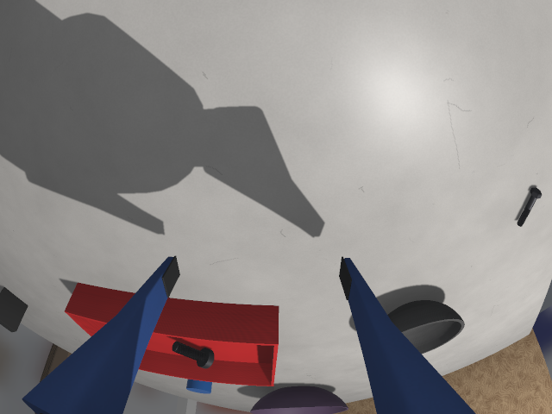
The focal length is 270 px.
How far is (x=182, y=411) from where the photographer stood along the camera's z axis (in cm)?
134.7

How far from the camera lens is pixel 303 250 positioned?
15.3 cm

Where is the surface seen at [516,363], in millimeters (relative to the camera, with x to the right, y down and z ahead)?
(507, 331, 341)

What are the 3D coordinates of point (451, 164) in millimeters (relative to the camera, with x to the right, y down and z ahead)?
(86, -21, 113)

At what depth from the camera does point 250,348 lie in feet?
0.83

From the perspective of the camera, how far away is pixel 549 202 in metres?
0.12

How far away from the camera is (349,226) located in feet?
0.46

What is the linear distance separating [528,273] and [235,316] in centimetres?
28.7

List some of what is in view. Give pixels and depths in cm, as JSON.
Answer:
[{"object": "bowl", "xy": [423, 316], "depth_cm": 16.3}, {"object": "bolt", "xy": [532, 198], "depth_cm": 11.8}, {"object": "cylinder", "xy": [199, 386], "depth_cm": 29.6}, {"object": "tray", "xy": [193, 327], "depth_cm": 17.7}, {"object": "cube", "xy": [8, 310], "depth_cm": 22.7}]

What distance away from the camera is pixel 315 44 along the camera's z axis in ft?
0.27

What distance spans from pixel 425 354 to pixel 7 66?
0.51 m

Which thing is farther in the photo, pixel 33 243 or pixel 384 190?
pixel 33 243

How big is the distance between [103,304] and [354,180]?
0.21 m

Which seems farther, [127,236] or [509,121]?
[127,236]

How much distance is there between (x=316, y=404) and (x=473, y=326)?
250mm

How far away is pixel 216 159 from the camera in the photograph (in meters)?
0.12

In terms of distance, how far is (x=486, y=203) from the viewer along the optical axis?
12.8 cm

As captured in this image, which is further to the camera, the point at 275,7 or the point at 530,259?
the point at 530,259
